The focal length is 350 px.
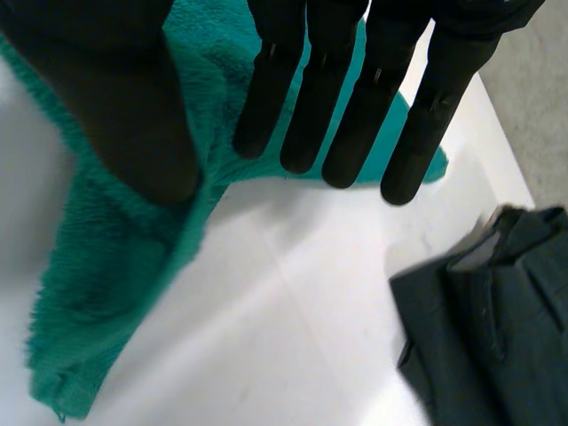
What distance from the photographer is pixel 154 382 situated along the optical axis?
0.470ft

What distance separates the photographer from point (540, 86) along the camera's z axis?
51.8 cm

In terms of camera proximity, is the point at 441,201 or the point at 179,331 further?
the point at 441,201

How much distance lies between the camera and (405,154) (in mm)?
124

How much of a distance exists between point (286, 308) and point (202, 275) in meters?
0.053

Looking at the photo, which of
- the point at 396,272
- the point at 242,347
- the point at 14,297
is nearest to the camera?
the point at 14,297

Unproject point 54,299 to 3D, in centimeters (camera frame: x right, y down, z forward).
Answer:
(-8.0, 3.2, 12.3)

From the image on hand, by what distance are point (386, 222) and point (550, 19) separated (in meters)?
0.456

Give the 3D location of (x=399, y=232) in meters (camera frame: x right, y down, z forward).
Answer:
(0.096, 0.018, 0.281)

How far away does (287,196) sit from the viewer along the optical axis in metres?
0.213

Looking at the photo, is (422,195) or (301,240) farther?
(422,195)

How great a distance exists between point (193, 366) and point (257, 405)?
39 millimetres

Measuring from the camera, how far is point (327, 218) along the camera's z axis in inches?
9.10

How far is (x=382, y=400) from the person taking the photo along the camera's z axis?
0.221 meters

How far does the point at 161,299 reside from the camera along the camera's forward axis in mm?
152

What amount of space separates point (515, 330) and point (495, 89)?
460 mm

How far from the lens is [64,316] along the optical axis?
12.1cm
